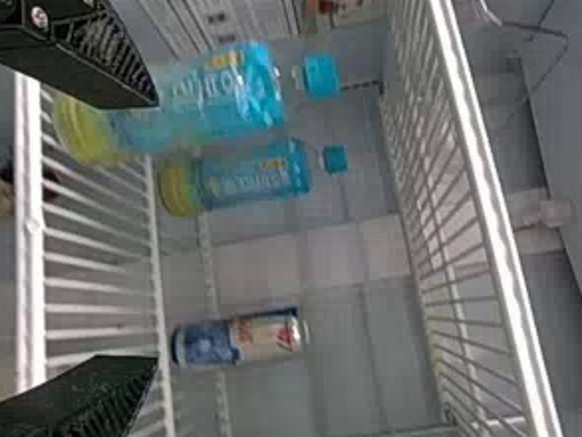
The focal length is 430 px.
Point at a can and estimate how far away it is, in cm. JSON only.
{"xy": [259, 336], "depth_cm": 41.4}
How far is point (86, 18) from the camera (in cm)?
12.4
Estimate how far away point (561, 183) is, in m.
0.534
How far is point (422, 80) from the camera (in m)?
0.365
